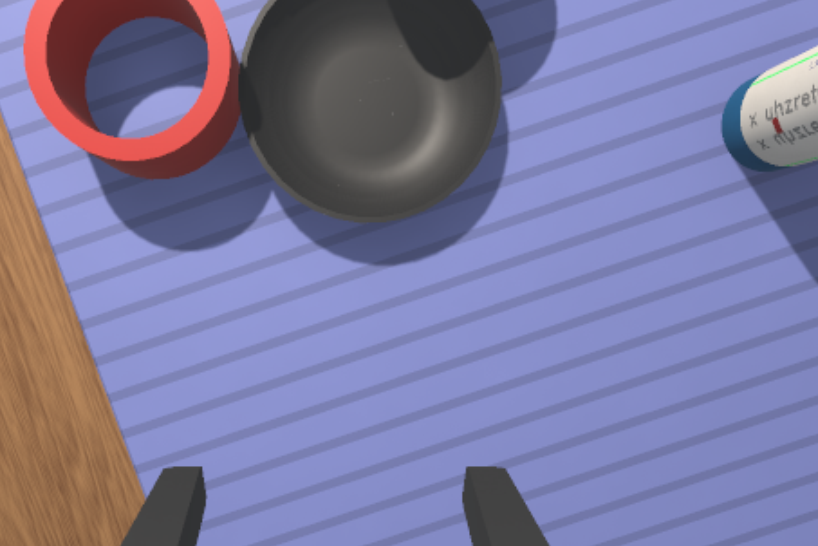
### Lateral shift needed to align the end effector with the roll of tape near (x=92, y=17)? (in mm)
Left 122 millimeters

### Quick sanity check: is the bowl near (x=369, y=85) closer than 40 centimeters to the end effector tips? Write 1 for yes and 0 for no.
1

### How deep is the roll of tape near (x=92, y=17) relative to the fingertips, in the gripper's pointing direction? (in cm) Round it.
25 centimeters

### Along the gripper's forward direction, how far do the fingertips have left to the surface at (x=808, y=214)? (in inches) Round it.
10 inches

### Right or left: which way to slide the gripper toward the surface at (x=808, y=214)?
Right

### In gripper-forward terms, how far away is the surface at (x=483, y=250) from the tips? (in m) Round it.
0.23 meters

